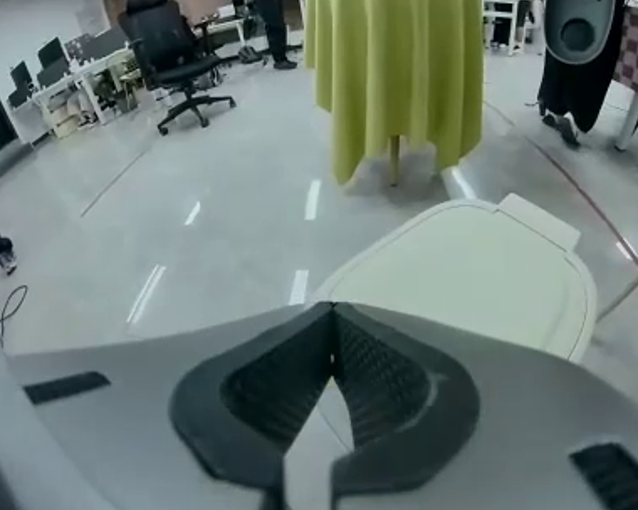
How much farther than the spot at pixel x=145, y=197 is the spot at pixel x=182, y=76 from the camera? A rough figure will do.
19 centimeters

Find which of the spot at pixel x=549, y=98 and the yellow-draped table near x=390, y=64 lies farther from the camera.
the spot at pixel x=549, y=98

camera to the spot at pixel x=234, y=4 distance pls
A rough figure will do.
305 centimeters

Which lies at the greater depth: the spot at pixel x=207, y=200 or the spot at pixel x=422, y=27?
the spot at pixel x=207, y=200

